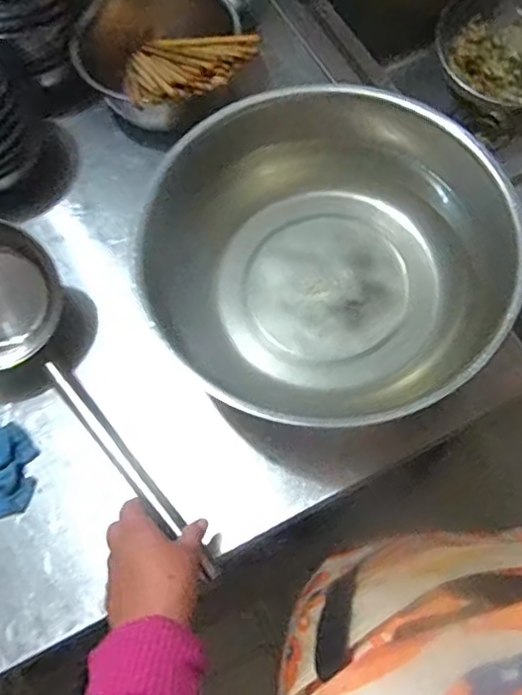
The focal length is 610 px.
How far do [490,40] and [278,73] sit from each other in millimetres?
495

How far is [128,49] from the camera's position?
774 mm

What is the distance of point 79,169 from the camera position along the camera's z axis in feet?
2.574

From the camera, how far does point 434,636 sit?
0.293 m

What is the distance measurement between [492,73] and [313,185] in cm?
61.2

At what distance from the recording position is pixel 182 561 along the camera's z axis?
0.512m

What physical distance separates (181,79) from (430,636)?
1.969ft

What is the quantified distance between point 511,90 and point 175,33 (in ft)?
2.018

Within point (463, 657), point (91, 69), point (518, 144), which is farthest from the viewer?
point (518, 144)

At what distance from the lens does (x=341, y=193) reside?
2.295 feet

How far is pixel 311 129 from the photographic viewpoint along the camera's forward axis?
665 mm

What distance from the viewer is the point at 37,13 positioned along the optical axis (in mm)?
745

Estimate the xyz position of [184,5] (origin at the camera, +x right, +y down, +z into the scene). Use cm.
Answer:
(-9.7, -44.0, 77.9)

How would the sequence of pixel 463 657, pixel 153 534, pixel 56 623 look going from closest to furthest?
pixel 463 657 < pixel 153 534 < pixel 56 623

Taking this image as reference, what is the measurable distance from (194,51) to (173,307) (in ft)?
1.080

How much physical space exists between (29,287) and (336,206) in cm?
36.4

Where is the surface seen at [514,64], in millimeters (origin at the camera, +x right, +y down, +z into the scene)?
(456, -509, 1064)

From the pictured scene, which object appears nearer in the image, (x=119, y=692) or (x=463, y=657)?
(x=463, y=657)

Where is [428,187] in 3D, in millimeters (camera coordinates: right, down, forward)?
(189, -181, 675)

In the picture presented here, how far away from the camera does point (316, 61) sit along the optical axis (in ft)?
2.736

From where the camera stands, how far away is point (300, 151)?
0.676 meters

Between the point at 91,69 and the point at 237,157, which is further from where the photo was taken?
the point at 91,69

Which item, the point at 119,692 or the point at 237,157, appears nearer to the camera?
the point at 119,692
